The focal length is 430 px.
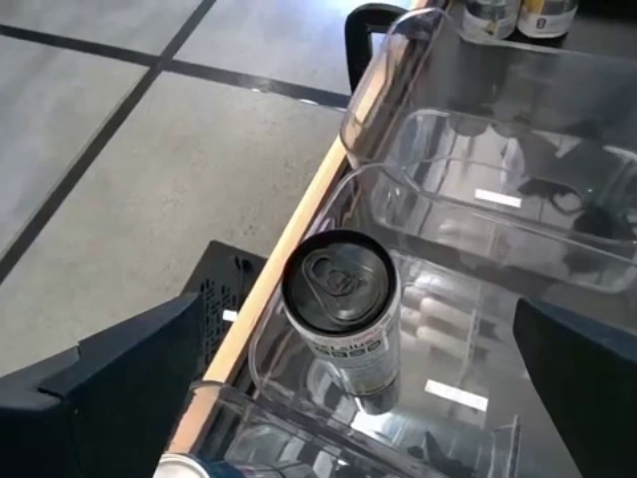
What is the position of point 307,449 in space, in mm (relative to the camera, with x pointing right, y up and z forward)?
(-8, -156, 316)

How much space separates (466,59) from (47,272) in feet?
4.891

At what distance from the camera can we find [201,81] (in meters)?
1.772

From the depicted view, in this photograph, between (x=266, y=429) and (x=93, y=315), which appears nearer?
(x=266, y=429)

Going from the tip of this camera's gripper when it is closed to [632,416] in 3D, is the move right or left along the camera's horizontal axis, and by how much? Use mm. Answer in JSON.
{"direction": "right", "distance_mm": 42}

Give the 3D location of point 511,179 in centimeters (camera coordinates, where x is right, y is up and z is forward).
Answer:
(17.8, 5.4, 39.4)

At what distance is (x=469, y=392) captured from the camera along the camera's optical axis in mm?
315

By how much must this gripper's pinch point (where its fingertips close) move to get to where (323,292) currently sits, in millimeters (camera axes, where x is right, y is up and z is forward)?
(-9, -5, 91)

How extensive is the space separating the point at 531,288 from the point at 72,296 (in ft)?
4.694

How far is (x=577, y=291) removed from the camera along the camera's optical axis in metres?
0.337

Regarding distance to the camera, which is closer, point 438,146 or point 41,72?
point 438,146

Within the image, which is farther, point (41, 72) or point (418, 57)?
point (41, 72)

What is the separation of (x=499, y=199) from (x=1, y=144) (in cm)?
208.7

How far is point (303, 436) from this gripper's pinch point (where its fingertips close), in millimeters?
249

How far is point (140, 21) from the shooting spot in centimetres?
203.9

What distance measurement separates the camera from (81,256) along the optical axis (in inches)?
57.32

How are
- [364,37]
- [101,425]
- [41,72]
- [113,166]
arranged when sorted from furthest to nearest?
1. [41,72]
2. [113,166]
3. [364,37]
4. [101,425]

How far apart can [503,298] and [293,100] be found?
143.7 cm

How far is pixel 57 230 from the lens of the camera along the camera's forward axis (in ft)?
5.014

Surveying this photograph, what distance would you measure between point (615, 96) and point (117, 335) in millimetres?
421

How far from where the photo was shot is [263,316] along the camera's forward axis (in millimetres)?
359

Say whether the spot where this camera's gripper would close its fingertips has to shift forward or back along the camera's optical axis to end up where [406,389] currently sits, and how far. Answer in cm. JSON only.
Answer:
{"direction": "forward", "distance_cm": 21.5}

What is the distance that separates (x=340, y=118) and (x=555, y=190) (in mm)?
1245

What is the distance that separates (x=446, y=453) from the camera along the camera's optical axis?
299mm

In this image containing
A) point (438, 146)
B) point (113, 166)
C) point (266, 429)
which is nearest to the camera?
point (266, 429)

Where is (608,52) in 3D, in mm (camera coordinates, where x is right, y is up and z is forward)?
(306, 197, 448)

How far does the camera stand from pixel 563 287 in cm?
34.0
